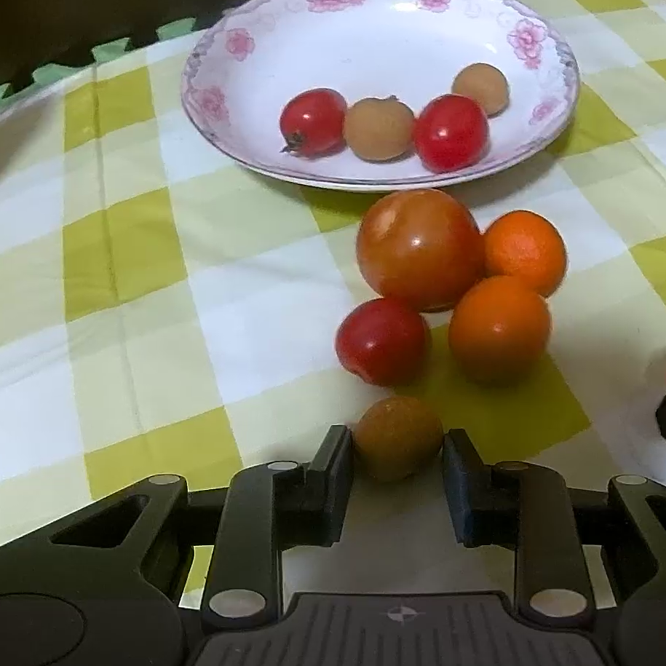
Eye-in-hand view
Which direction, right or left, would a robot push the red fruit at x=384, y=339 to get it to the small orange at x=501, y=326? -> right
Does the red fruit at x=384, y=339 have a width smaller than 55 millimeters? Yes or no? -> yes
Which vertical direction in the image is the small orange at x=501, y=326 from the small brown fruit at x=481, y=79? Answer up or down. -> down
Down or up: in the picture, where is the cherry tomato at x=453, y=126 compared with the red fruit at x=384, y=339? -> up
